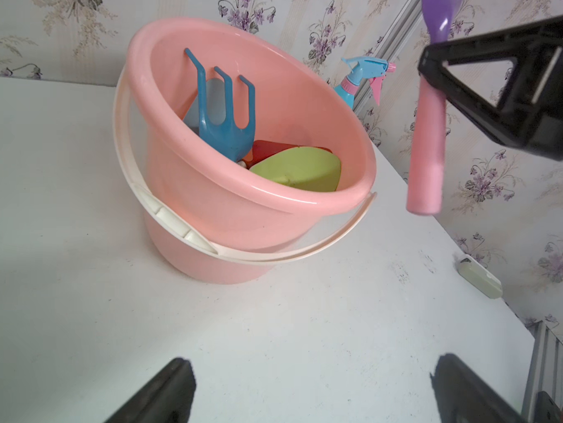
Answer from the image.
Find the gripper displacement, left-right and up-down in the camera view, that aligns it with the blue fork.
1) right: 85 mm, then down: 21 mm 2) right: 85 mm, then up: 21 mm 3) left: 85 mm, then up: 21 mm 4) left: 85 mm, then down: 21 mm
Answer: 3)
hmm, the pink bucket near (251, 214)... left of my hand or right?
1) left 2) right
Answer: 1)
How far is it, along the gripper's heading, from the fingertips to the blue fork?
1) 218 mm 2) 113 mm 3) 31 mm 4) 59 mm
Answer: 1)
Guess how far the pink bucket is from the lens.
1) 398 mm 2) 195 mm 3) 816 mm 4) 95 mm
Answer: 2)
